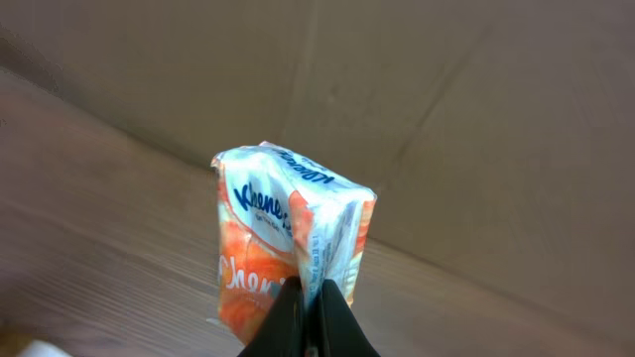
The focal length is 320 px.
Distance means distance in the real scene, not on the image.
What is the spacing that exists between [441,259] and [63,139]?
0.610m

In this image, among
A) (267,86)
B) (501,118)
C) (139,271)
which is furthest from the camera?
(139,271)

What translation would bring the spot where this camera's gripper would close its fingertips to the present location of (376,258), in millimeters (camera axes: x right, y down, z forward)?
(95, 89, 397)

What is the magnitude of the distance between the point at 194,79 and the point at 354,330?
15.73 inches

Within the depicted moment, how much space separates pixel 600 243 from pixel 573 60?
241mm

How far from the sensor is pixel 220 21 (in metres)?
0.324

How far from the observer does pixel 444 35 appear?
26.7 cm

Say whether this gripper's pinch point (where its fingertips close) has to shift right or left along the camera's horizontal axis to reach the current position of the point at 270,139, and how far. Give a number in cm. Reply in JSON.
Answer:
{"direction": "left", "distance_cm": 5.8}

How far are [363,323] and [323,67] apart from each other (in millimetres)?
330

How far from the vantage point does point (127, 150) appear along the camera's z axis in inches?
20.04

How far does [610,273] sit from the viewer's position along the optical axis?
39.7cm

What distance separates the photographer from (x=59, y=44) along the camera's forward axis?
0.439 metres

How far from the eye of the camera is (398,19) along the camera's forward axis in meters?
0.269

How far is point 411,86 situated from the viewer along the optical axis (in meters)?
0.310

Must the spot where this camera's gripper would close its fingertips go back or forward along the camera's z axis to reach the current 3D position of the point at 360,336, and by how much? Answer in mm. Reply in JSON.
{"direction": "back", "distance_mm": 34}

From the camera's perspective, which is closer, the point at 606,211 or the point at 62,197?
the point at 606,211

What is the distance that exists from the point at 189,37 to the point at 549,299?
605 millimetres

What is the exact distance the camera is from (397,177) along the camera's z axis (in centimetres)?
40.0

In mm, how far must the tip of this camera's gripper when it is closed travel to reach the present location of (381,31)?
253

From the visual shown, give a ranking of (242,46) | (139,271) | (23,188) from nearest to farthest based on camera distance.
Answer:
(242,46)
(139,271)
(23,188)

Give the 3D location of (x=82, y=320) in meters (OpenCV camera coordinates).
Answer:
(-0.264, 0.164, 0.363)

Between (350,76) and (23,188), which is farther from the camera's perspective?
(23,188)

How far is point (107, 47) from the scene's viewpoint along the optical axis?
0.407 m

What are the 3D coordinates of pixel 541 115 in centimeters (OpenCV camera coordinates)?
(20.6, -5.6, 28.9)

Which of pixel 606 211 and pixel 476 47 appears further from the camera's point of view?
pixel 606 211

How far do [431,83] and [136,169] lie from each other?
0.436 meters

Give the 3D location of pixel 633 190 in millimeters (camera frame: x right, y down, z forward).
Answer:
(310, 13, 311)
